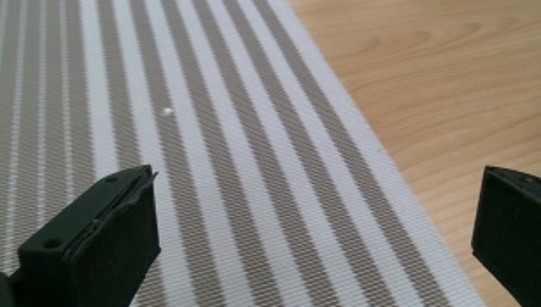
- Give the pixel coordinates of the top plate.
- The camera can't see the top plate from here.
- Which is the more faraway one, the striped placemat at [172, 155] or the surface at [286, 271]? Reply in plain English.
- It would be the striped placemat at [172, 155].
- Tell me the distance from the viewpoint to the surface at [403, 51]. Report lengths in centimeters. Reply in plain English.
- The surface at [403, 51] sits about 27.0 cm away.
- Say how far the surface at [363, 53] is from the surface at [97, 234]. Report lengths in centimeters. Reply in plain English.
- It's about 23.5 cm.
